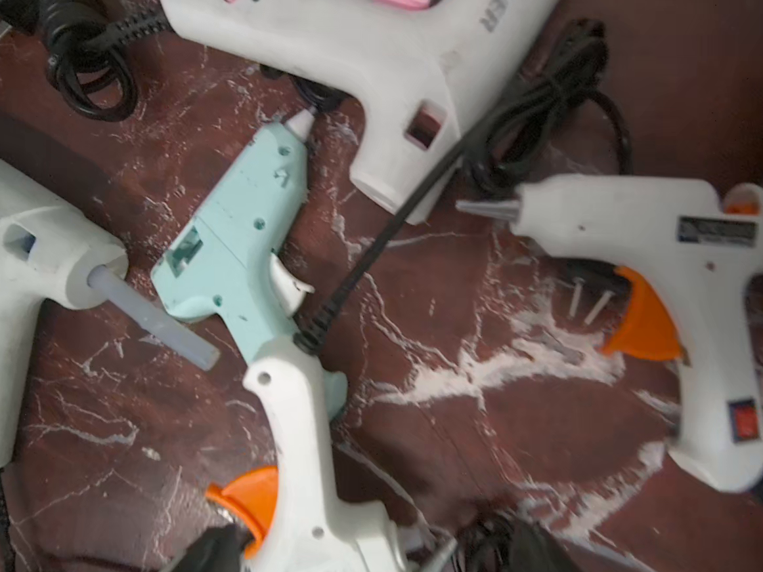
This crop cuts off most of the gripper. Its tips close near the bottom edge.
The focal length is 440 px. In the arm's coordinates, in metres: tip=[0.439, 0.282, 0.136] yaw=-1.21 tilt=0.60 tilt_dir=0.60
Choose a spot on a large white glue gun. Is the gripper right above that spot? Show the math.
Large white glue gun: at (38, 254)
Spot straight below the gripper: (411, 441)
Gap right in the image ≈ -0.172 m
Gap up in the image ≈ 0.080 m
Image right, in the arm's axes = (cos(yaw), sin(yaw)) = (cos(-1.21), sin(-1.21)) = (0.353, -0.936)
Image up, in the arm's axes = (-sin(yaw), cos(yaw)) = (0.936, 0.353)
Move = gap right * image right + gap up * image up = -0.172 * (0.353, -0.936) + 0.080 * (0.936, 0.353) = (0.014, 0.189) m
Goal = tip + move = (0.439, 0.282) + (0.014, 0.189) = (0.453, 0.471) m
Distance to move = sqrt(0.014^2 + 0.189^2) = 0.190 m
Lined up (within 0.02 m)? 0.190 >= 0.02, so no
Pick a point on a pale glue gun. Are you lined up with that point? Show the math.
Pale glue gun: at (691, 248)
Spot straight below the gripper: (411, 441)
Gap right in the image ≈ 0.107 m
Gap up in the image ≈ 0.076 m
Image right, in the arm's axes = (cos(yaw), sin(yaw)) = (cos(-1.21), sin(-1.21)) = (0.353, -0.936)
Image up, in the arm's axes = (-sin(yaw), cos(yaw)) = (0.936, 0.353)
Move = gap right * image right + gap up * image up = 0.107 * (0.353, -0.936) + 0.076 * (0.936, 0.353) = (0.109, -0.073) m
Goal = tip + move = (0.439, 0.282) + (0.109, -0.073) = (0.548, 0.209) m
Distance to move = sqrt(0.109^2 + (-0.073)^2) = 0.131 m
Lined up (within 0.02 m)? 0.131 >= 0.02, so no
